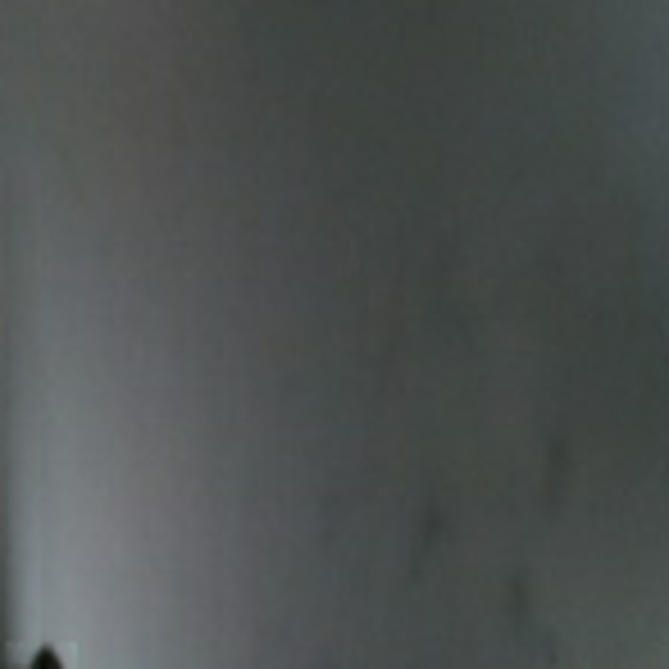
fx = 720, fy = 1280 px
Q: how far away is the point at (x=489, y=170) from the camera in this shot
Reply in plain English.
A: About 0.202 m from the camera.
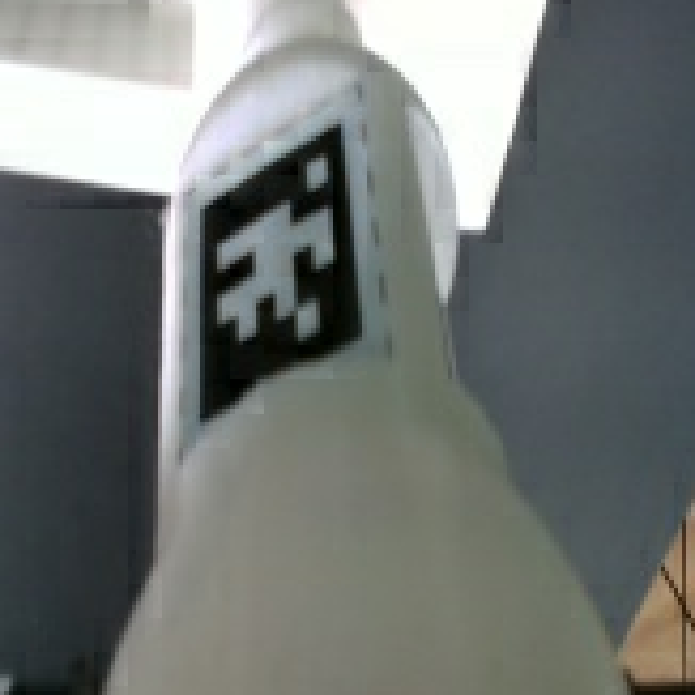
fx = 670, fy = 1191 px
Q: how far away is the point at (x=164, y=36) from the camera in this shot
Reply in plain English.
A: About 0.191 m from the camera.
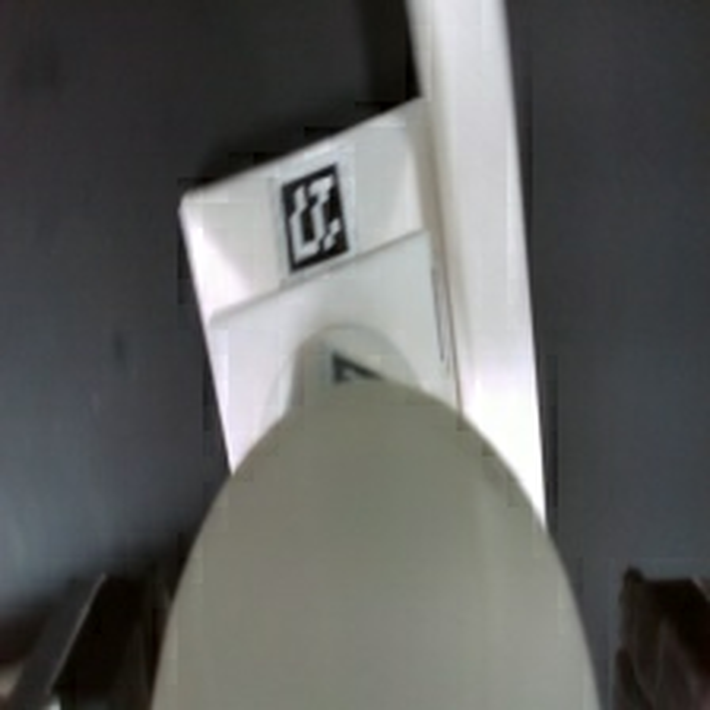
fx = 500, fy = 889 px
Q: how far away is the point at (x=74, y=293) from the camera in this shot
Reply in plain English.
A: About 0.180 m from the camera.
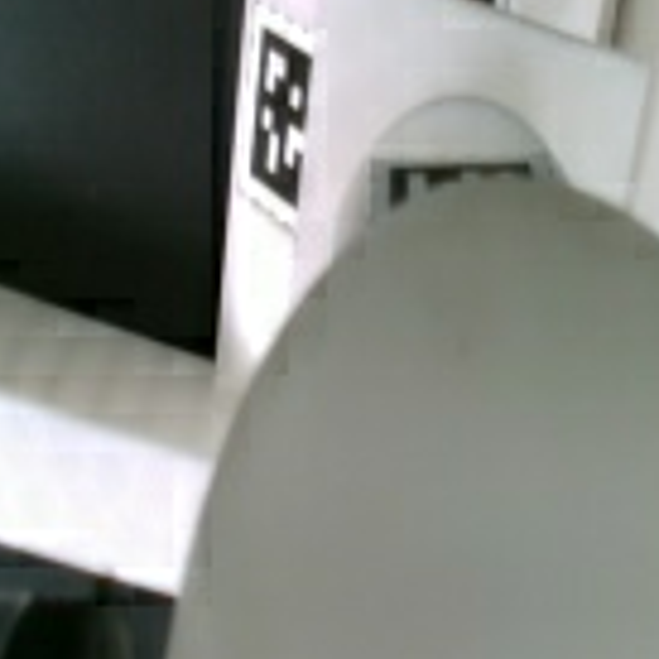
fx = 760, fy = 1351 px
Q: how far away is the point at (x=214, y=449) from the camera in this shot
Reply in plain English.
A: About 0.180 m from the camera.
